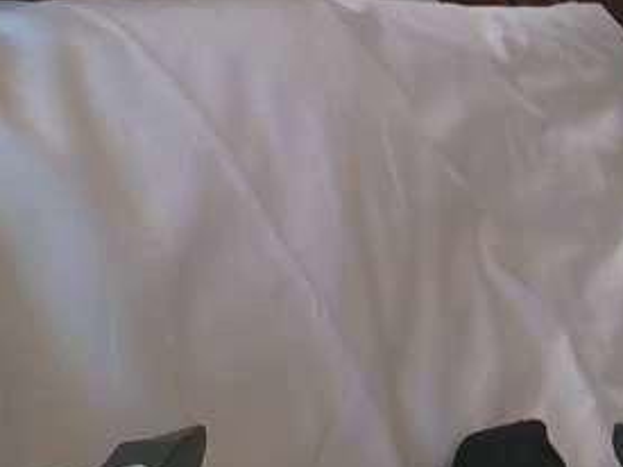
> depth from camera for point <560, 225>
24.4 in
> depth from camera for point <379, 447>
11.8 in
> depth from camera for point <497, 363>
15.8 in
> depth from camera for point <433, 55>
22.3 in
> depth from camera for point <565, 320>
21.0 in
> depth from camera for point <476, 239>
18.1 in
